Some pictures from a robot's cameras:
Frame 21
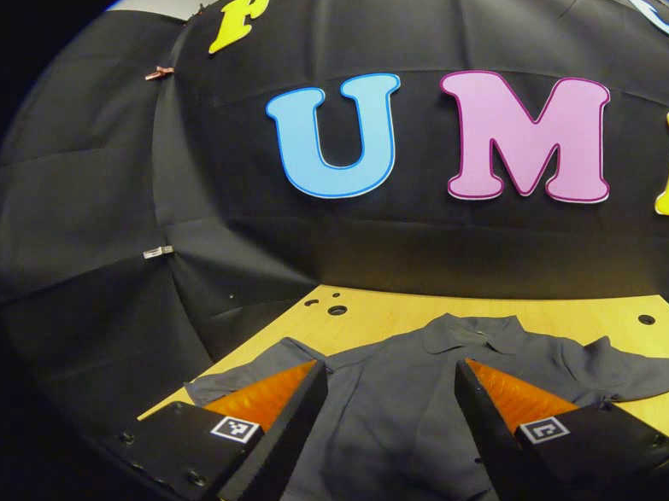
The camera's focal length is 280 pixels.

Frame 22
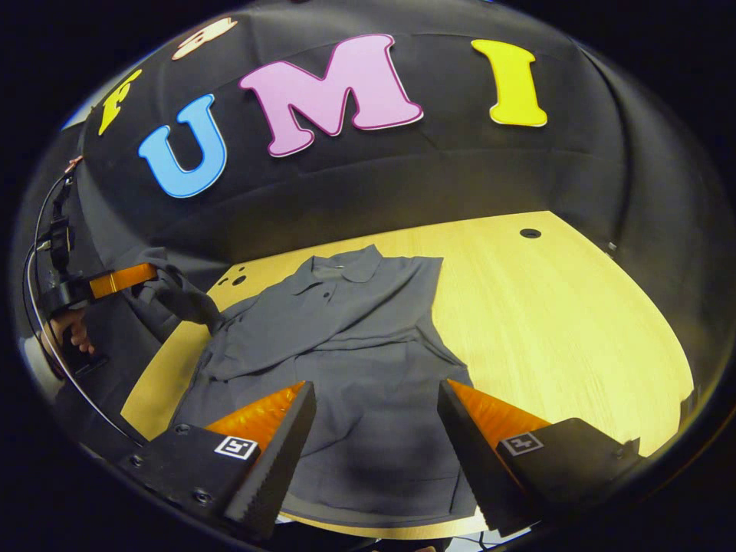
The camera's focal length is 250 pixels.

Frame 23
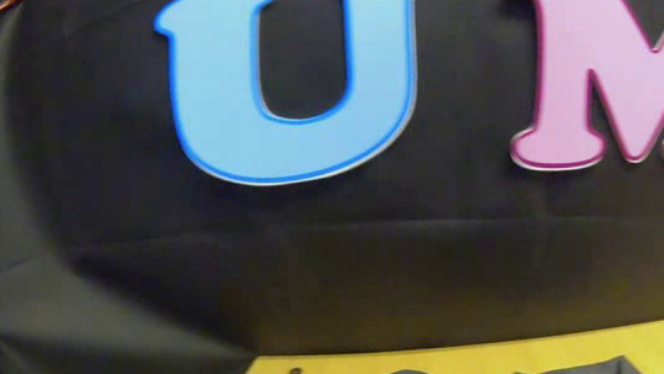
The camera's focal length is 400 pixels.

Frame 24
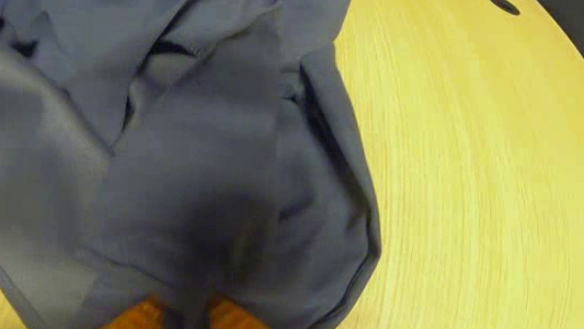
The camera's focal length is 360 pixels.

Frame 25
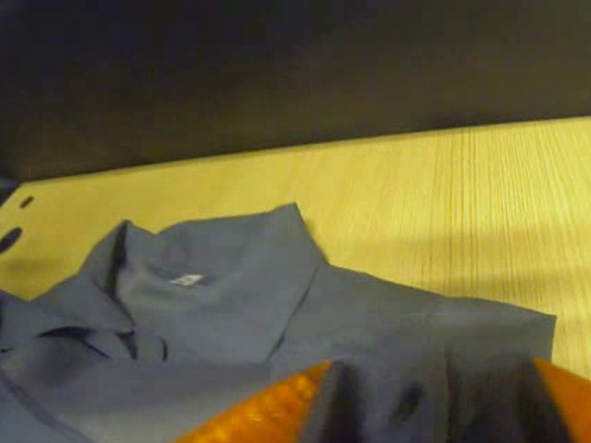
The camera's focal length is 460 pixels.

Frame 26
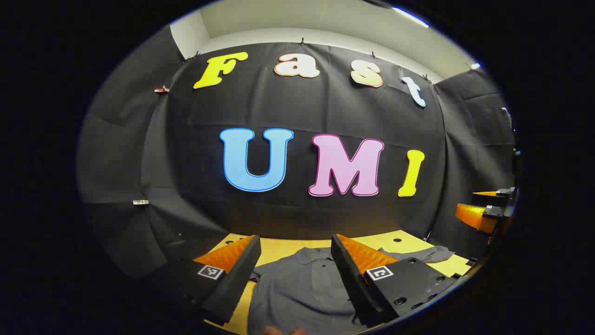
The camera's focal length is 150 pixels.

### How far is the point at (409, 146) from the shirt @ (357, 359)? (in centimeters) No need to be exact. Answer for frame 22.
Approximately 50 cm.

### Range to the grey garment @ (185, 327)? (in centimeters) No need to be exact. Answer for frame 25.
28 cm, roughly.

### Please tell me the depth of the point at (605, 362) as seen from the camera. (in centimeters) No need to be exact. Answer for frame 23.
Roughly 39 cm from the viewpoint.

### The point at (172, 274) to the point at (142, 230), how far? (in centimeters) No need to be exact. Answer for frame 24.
Close to 3 cm.

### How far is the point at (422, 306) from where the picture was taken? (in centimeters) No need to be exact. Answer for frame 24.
Its depth is about 16 cm.

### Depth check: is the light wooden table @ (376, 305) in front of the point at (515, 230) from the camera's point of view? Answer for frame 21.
no

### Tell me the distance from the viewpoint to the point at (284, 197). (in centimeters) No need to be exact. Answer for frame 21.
Roughly 72 cm from the viewpoint.

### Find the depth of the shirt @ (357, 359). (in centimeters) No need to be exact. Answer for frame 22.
The depth is 31 cm.

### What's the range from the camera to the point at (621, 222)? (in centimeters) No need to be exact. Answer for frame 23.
41 cm or so.

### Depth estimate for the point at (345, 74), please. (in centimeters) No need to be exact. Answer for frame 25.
Roughly 31 cm.

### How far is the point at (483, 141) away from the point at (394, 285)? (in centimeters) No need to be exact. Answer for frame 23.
Roughly 25 cm in a straight line.

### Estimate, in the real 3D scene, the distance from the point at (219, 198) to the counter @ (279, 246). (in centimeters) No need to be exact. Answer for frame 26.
40 cm

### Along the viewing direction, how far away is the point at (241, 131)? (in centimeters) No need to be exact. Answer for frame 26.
Approximately 61 cm.

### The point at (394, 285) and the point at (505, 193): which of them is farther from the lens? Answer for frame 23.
That's the point at (394, 285).

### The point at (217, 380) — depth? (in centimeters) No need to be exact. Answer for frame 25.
23 cm, roughly.

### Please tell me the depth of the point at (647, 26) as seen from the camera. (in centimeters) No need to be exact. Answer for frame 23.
34 cm, roughly.

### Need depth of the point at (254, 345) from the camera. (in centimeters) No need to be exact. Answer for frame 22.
Somewhere near 39 cm.

